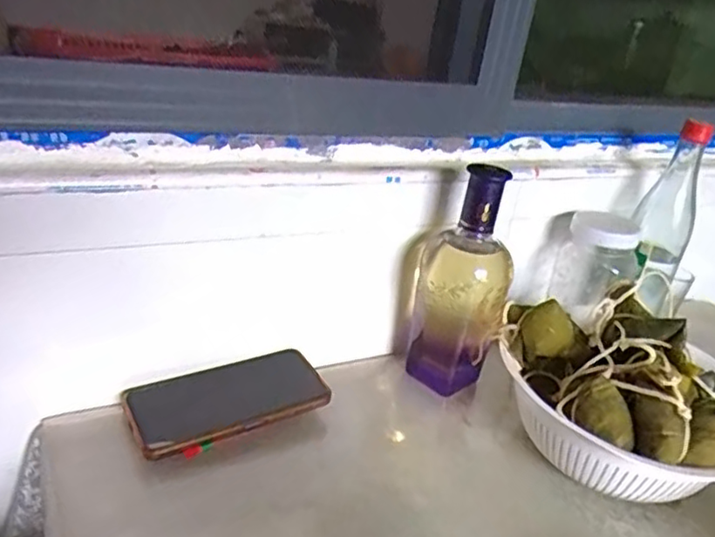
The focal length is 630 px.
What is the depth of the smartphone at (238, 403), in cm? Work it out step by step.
Edges: (129, 427), (321, 377)
Real span across the line of sight ≈ 17.1 cm
Apparent span = √((321 - 129)² + (427 - 377)²) = 198 px
Depth = focal length × real span / apparent span = 630 × 17.1 / 198 = 54.4 cm
